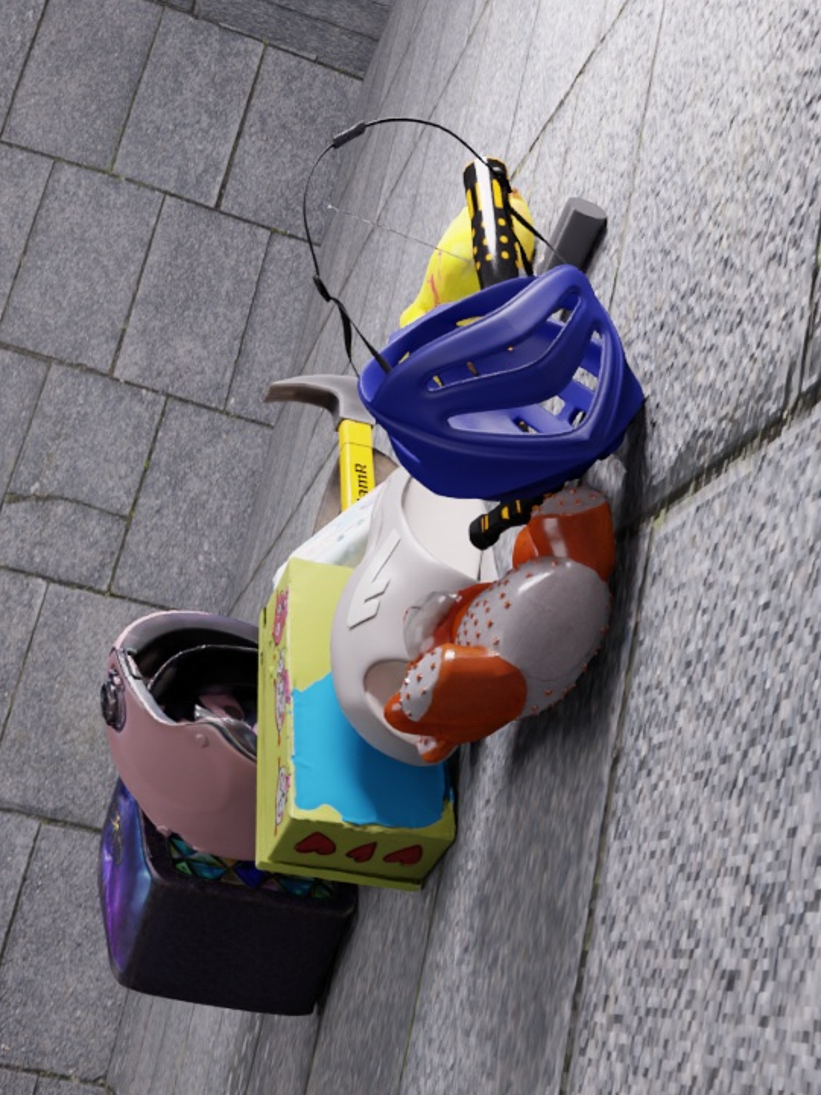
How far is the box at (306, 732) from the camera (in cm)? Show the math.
Edge pixels: (348, 566), (341, 882)
True size ≈ 22.3 cm
Size in the image = sqrt((348 - 341)^2 + (882 - 566)^2) = 316 px
Focal length ≈ 1400 px
Distance from the camera = focal length * true size / size in the image = 1400 * 22.3 / 316 = 98.8 cm
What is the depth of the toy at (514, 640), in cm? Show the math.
Edge pixels: (388, 726), (613, 532)
True size ≈ 16.7 cm
Size in the image = sqrt((613 - 388)^2 + (726 - 532)^2) = 297 px
Distance from the camera = focal length * true size / size in the image = 1400 * 16.7 / 297 = 78.7 cm
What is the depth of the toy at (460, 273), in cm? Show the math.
Edge pixels: (398, 321), (541, 242)
True size ≈ 13.9 cm
Size in the image = sqrt((541 - 398)^2 + (321 - 242)^2) = 163 px
Distance from the camera = focal length * true size / size in the image = 1400 * 13.9 / 163 = 119.4 cm
